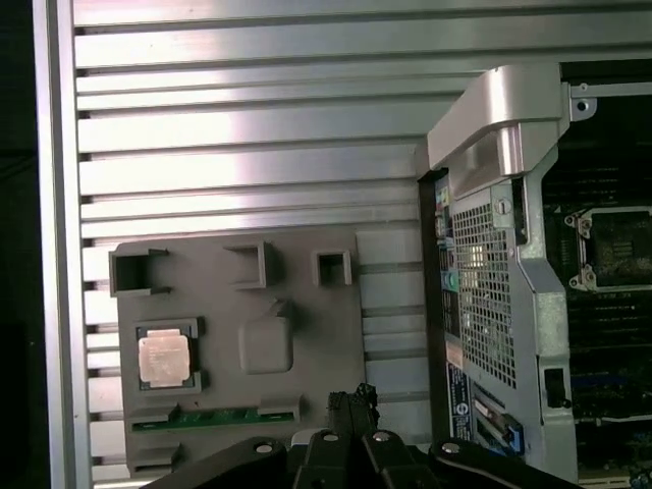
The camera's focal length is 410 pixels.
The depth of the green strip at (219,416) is 0.347 metres.
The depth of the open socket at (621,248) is 0.356 metres.
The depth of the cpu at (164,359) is 0.346 metres.
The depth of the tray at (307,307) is 0.368 metres.
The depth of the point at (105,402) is 0.365 metres.
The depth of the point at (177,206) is 0.373 metres.
